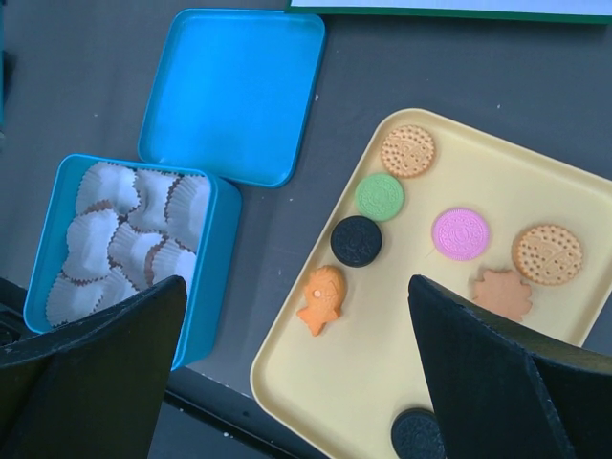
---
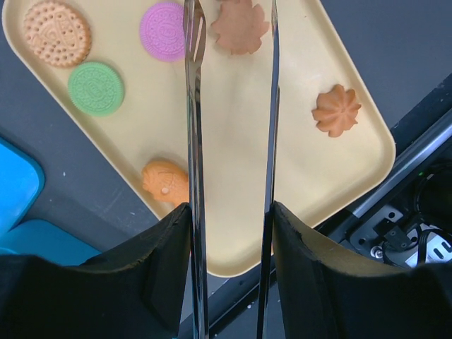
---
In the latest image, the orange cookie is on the left.
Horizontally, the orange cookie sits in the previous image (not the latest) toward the right.
